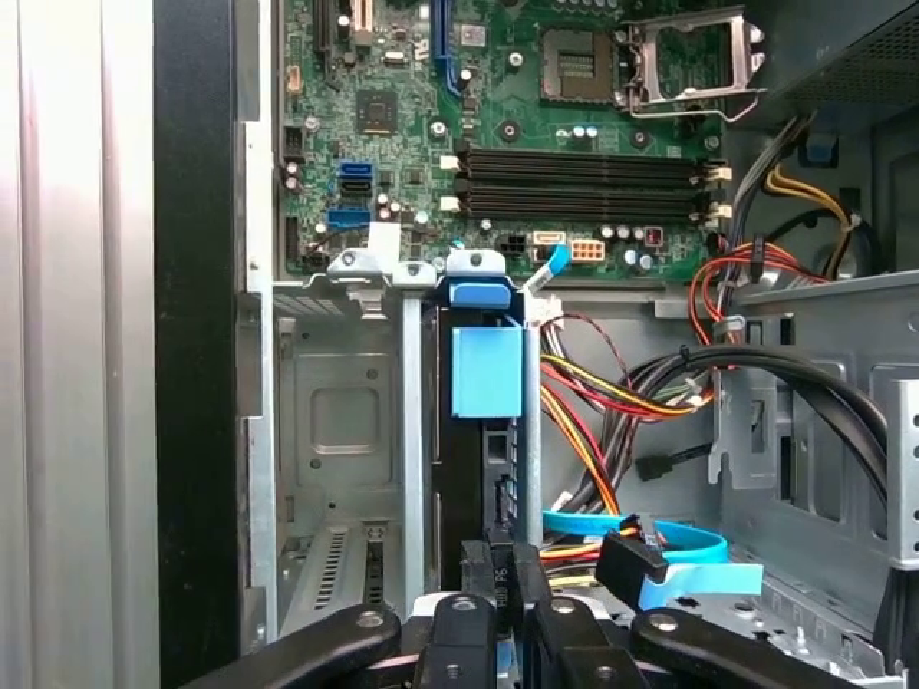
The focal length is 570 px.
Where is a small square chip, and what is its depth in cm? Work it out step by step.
Pixel: (378, 106)
Edge pixels: (376, 91), (376, 134)
Apparent span = 134 − 91 = 43 px
Real span ≈ 2.3 cm
Distance from the camera = focal length × real span ÷ apparent span = 570 × 2.3 ÷ 43 = 30.5 cm
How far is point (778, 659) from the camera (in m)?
0.09
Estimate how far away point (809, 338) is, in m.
0.26
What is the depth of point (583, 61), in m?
0.31
